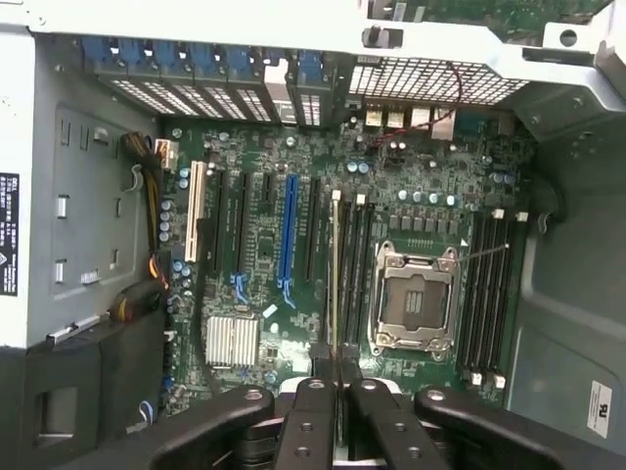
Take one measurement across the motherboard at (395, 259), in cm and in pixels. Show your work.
True size ~ 30.8 cm
Endpoints: (171, 266), (520, 256)
Apparent size = sqrt((520 - 171)**2 + (266 - 256)**2) = 349 px
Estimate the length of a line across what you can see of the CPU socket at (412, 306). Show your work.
True size ~ 8.3 cm
Endpoints: (408, 348), (418, 255)
Apparent size = sqrt((418 - 408)**2 + (348 - 255)**2) = 94 px
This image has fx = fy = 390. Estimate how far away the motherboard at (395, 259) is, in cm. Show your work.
Distance from the camera = focal length * true size / apparent size = 390 * 30.8 / 349 = 34.4 cm
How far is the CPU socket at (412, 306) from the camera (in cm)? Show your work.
Distance from the camera = focal length * true size / apparent size = 390 * 8.3 / 94 = 34.4 cm
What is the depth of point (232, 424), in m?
0.09
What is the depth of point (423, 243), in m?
0.34
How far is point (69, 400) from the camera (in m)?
0.22
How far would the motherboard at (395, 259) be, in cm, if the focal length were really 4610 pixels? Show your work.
Distance from the camera = focal length * true size / apparent size = 4610 * 30.8 / 349 = 406.8 cm
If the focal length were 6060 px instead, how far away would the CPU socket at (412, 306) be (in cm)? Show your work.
Distance from the camera = focal length * true size / apparent size = 6060 * 8.3 / 94 = 535.1 cm
